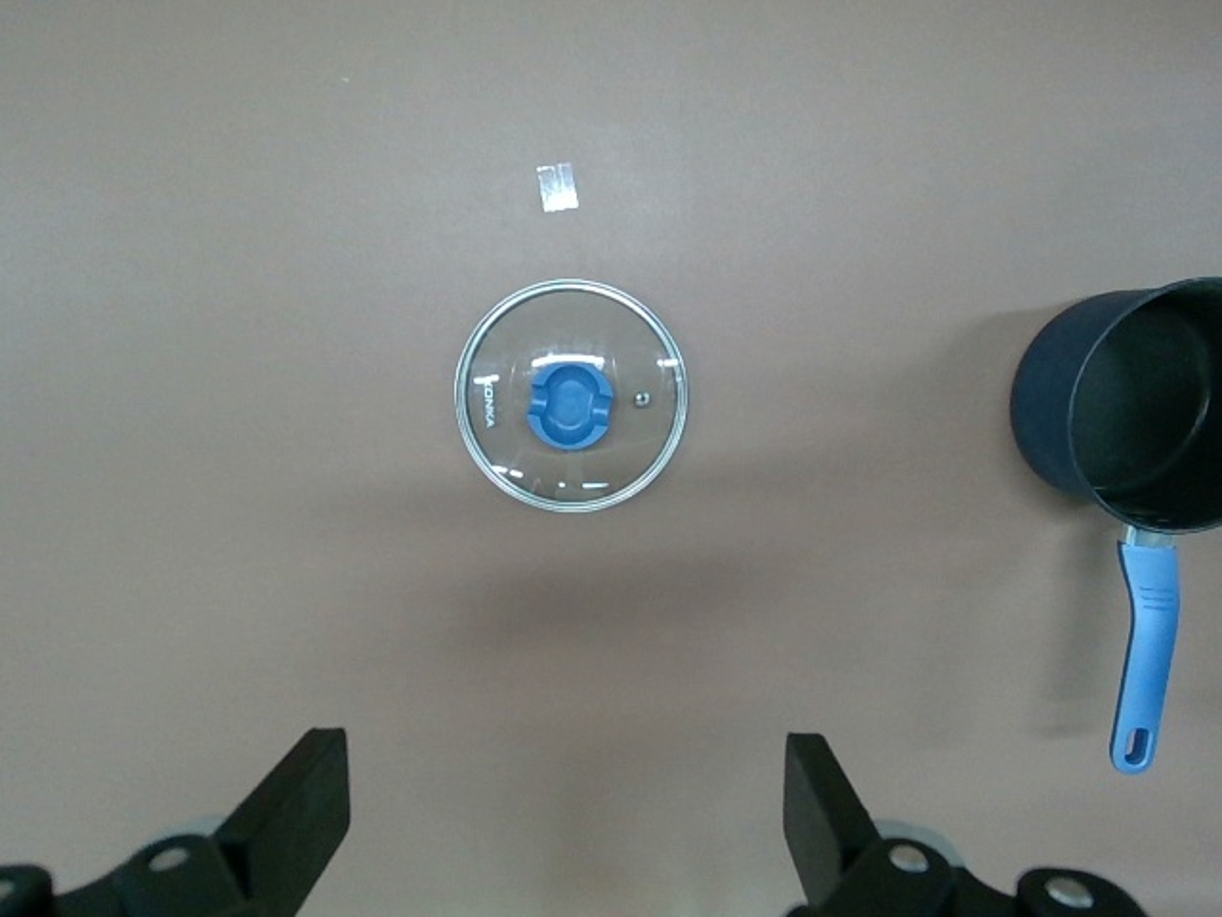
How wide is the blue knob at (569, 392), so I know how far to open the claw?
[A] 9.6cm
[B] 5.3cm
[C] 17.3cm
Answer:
B
